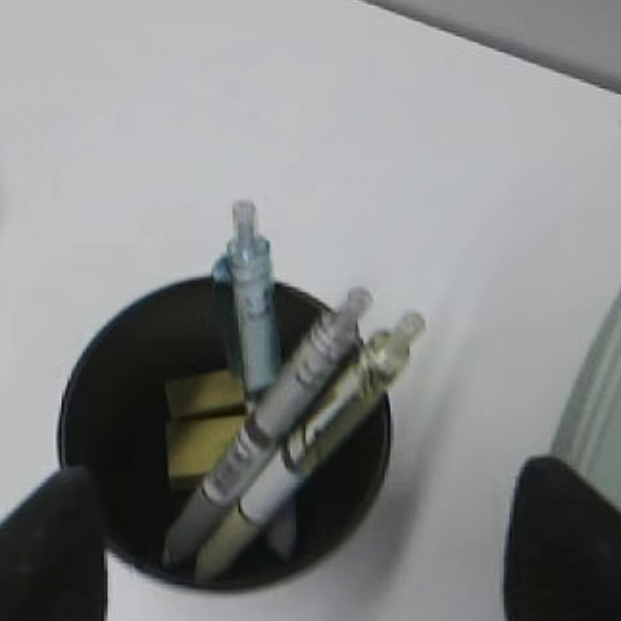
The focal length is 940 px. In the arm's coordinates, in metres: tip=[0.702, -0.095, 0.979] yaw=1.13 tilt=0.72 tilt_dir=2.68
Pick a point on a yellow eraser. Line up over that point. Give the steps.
Yellow eraser: at (195, 441)
Going straight down, the gripper lands at: (294, 593)
Gap right in the picture ≈ -0.026 m
Gap up in the picture ≈ 0.035 m
Picture right, in the arm's axes = (cos(yaw), sin(yaw)) = (cos(1.13), sin(1.13)) = (0.427, 0.904)
Picture up, in the arm's axes = (-sin(yaw), cos(yaw)) = (-0.904, 0.427)
Move = gap right × picture right + gap up × picture up = -0.026 × (0.427, 0.904) + 0.035 × (-0.904, 0.427) = (-0.043, -0.009) m
Goal = tip + move = (0.702, -0.095) + (-0.043, -0.009) = (0.659, -0.104) m
Length of the move = √((-0.043)² + (-0.009)²) = 0.044 m
Lined up to begin with (within 0.02 m)? 0.044 ≥ 0.02, so no
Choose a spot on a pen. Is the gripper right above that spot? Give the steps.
Pen: at (358, 389)
Going straight down, the gripper lands at: (294, 593)
Gap right in the picture ≈ 0.011 m
Gap up in the picture ≈ 0.032 m
Picture right, in the arm's axes = (cos(yaw), sin(yaw)) = (cos(1.13), sin(1.13)) = (0.427, 0.904)
Picture up, in the arm's axes = (-sin(yaw), cos(yaw)) = (-0.904, 0.427)
Move = gap right × picture right + gap up × picture up = 0.011 × (0.427, 0.904) + 0.032 × (-0.904, 0.427) = (-0.024, 0.024) m
Goal = tip + move = (0.702, -0.095) + (-0.024, 0.024) = (0.678, -0.071) m
Length of the move = √((-0.024)² + 0.024²) = 0.034 m
Lined up (within 0.02 m)? 0.034 ≥ 0.02, so no
